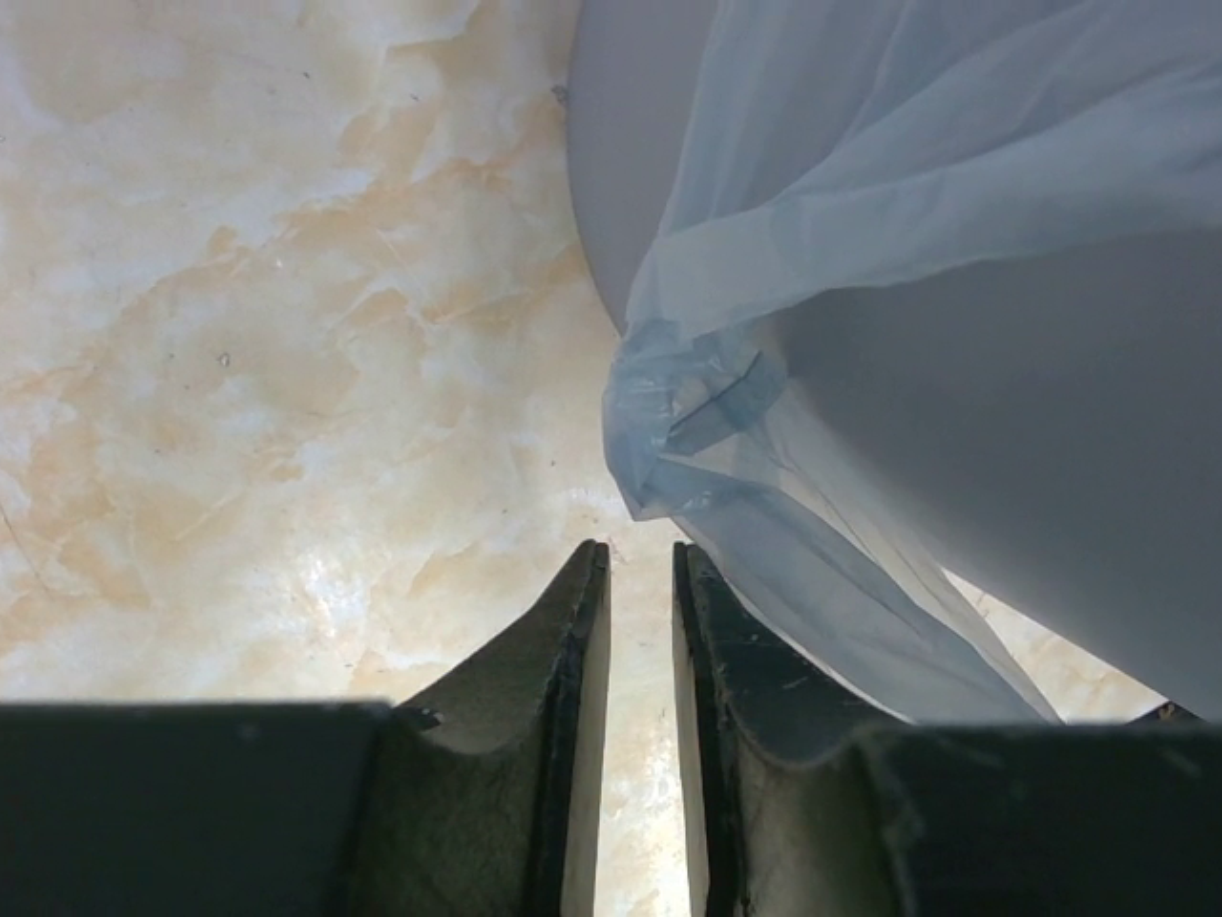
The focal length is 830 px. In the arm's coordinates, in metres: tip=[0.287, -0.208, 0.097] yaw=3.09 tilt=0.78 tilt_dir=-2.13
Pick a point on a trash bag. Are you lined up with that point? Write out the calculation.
Trash bag: pixel (932, 138)
Where the gripper would land if it went straight down: (505, 473)
Offset right in the picture ≈ 0.028 m
Offset up in the picture ≈ 0.070 m
Picture right, in the arm's axes = (cos(yaw), sin(yaw)) = (cos(3.09), sin(3.09)) = (-0.999, 0.052)
Picture up, in the arm's axes = (-sin(yaw), cos(yaw)) = (-0.052, -0.999)
Move = offset right × picture right + offset up × picture up = 0.028 × (-0.999, 0.052) + 0.070 × (-0.052, -0.999) = (-0.032, -0.068) m
New position = tip + move = (0.287, -0.208) + (-0.032, -0.068) = (0.255, -0.276) m
Distance to move = √((-0.032)² + (-0.068)²) = 0.075 m
Lined up (within 0.02 m)? 0.075 ≥ 0.02, so no
